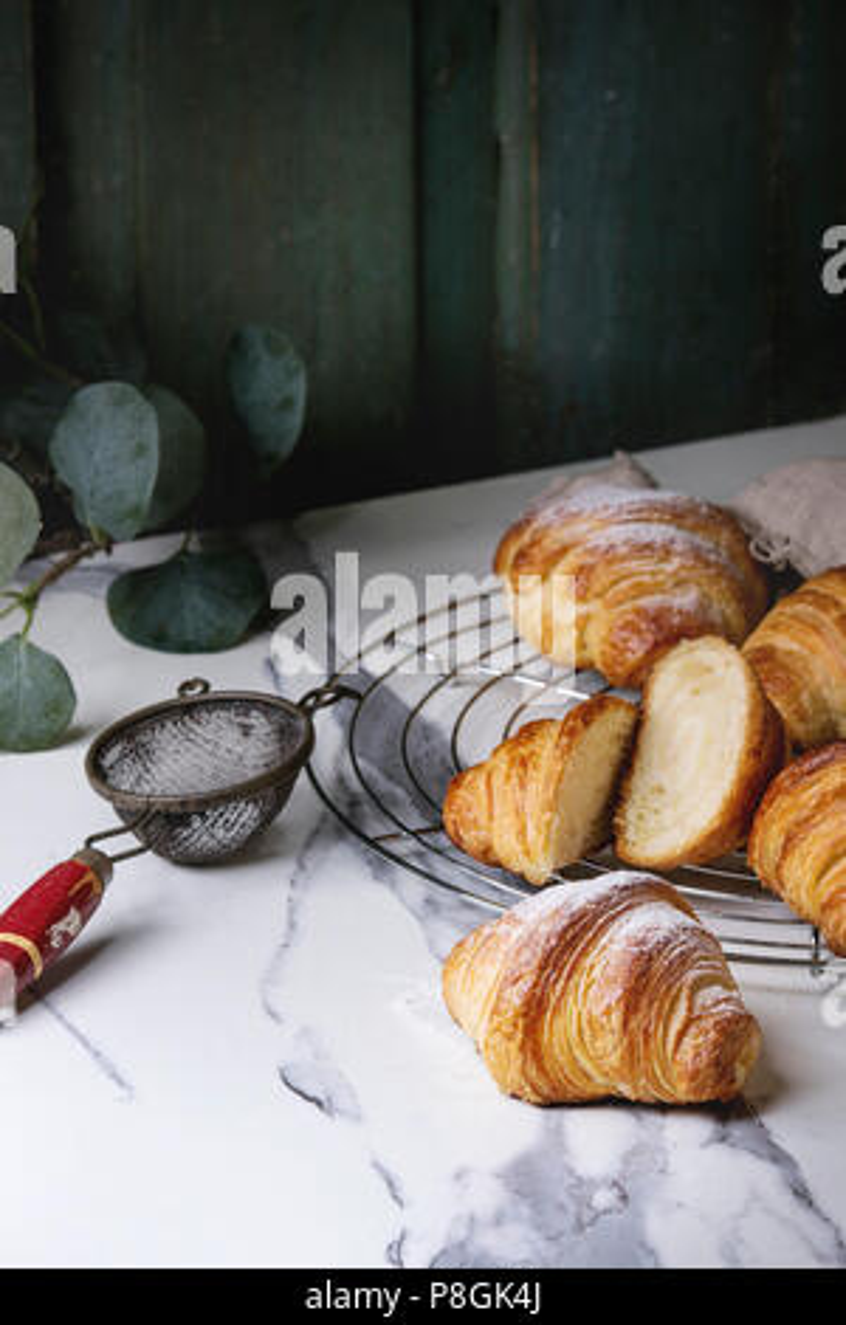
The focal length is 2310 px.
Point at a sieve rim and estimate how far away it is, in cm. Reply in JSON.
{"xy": [221, 793], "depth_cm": 91.6}
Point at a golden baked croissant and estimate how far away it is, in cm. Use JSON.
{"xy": [602, 996], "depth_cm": 79.6}
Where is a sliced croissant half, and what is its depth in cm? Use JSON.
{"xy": [697, 759], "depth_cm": 94.3}
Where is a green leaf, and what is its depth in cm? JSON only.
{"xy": [190, 601], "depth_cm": 118.8}
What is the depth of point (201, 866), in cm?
95.6
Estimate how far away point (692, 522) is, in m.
1.159
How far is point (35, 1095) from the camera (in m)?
0.821
